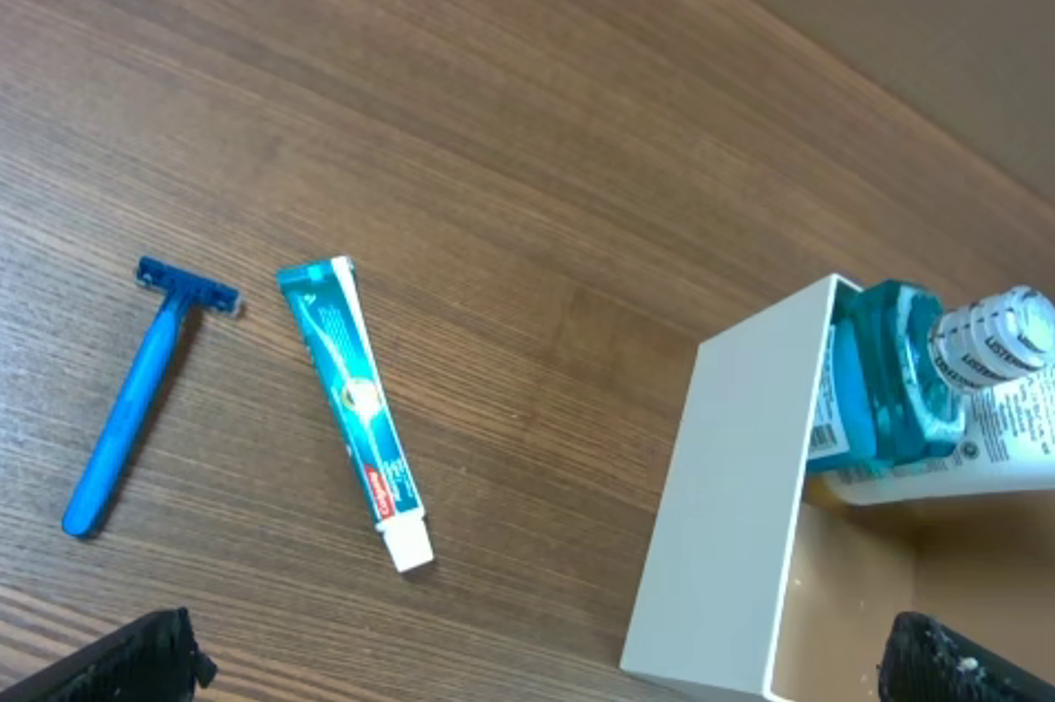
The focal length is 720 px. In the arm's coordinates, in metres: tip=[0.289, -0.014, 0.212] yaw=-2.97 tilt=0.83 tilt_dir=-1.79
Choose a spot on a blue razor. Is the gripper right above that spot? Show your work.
Blue razor: pixel (190, 290)
Where the gripper would land: (324, 622)
Gap right in the picture ≈ -0.068 m
Gap up in the picture ≈ 0.130 m
Picture right, in the arm's axes = (cos(yaw), sin(yaw)) = (cos(-2.97), sin(-2.97)) = (-0.985, -0.171)
Picture up, in the arm's axes = (-sin(yaw), cos(yaw)) = (0.171, -0.985)
Move = gap right · picture right + gap up · picture up = -0.068 · (-0.985, -0.171) + 0.130 · (0.171, -0.985) = (0.089, -0.116) m
New position = tip + move = (0.289, -0.014) + (0.089, -0.116) = (0.378, -0.130) m
Length of the move = √(0.089² + (-0.116)²) = 0.146 m
Lined up (within 0.02 m)? 0.146 ≥ 0.02, so no
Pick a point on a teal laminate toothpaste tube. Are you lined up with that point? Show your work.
Teal laminate toothpaste tube: pixel (316, 283)
Where the gripper would land: (324, 622)
Gap right in the picture ≈ -0.019 m
Gap up in the picture ≈ 0.144 m
Picture right, in the arm's axes = (cos(yaw), sin(yaw)) = (cos(-2.97), sin(-2.97)) = (-0.985, -0.171)
Picture up, in the arm's axes = (-sin(yaw), cos(yaw)) = (0.171, -0.985)
Move = gap right · picture right + gap up · picture up = -0.019 · (-0.985, -0.171) + 0.144 · (0.171, -0.985) = (0.043, -0.139) m
New position = tip + move = (0.289, -0.014) + (0.043, -0.139) = (0.332, -0.153) m
Length of the move = √(0.043² + (-0.139)²) = 0.145 m
Lined up (within 0.02 m)? 0.145 ≥ 0.02, so no
